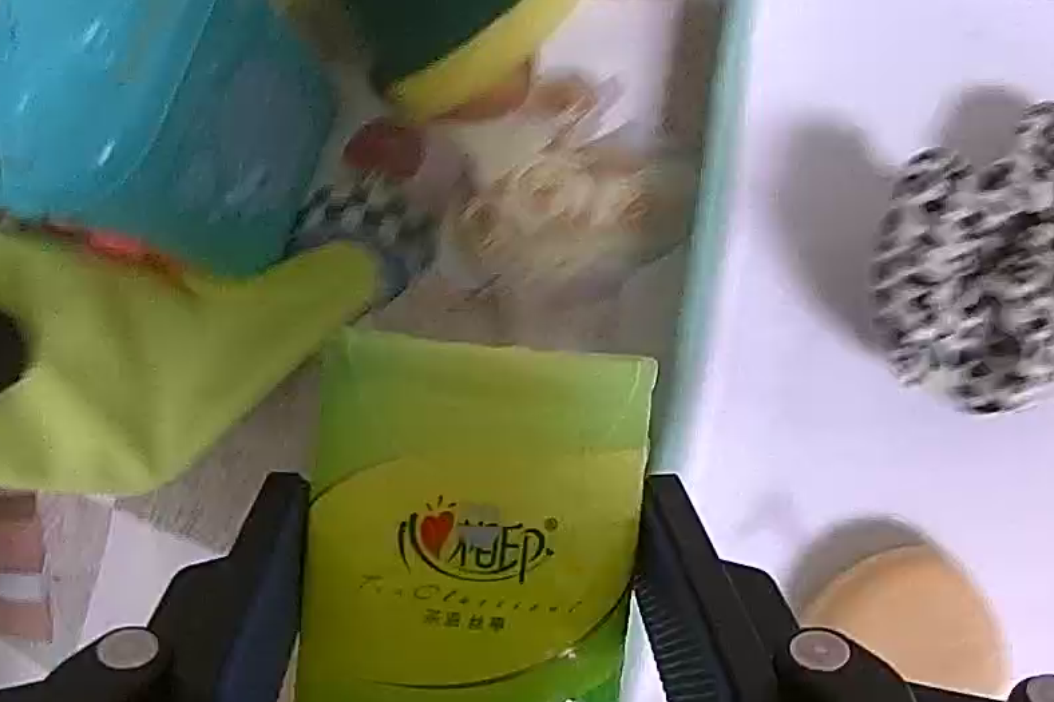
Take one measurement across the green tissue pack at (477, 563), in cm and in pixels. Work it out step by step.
Physical span ≈ 4.3 cm
Edge pixels: (307, 546), (631, 579)
Span in pixels = sqrt((631 - 307)^2 + (579 - 546)^2) = 326 px
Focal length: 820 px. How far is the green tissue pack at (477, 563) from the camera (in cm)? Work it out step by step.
Distance from the camera = focal length * physical span / span in pixels = 820 * 4.3 / 326 = 10.8 cm
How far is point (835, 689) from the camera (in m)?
0.070
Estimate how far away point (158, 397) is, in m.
0.196
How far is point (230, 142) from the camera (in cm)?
19.5
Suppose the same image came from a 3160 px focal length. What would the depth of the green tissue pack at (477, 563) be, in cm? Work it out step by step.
Distance from the camera = focal length * physical span / span in pixels = 3160 * 4.3 / 326 = 41.7 cm
